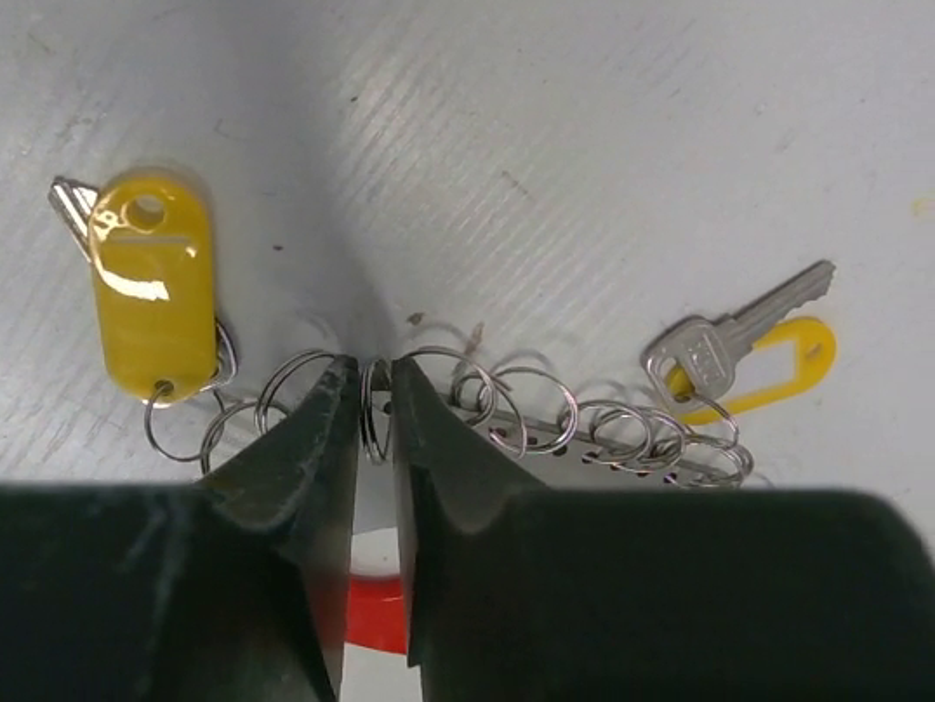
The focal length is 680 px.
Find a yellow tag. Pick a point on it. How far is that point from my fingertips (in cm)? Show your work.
Where the fingertips would meet: at (375, 370), depth ≈ 14.9 cm
Yellow tag: at (148, 223), depth ≈ 12.3 cm
Ahead = object depth − fingertip depth = 12.3 − 14.9 = -2.6 cm
Right of the fingertips ≈ -4.1 cm
Down from the fingertips ≈ -3.0 cm
Total distance = √(ahead² + right² + down²) = √((-2.6)² + (-4.1)² + (-3.0)²) = 5.7 cm
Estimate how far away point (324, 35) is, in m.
0.118
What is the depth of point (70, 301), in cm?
13.2
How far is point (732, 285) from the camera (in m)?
0.166
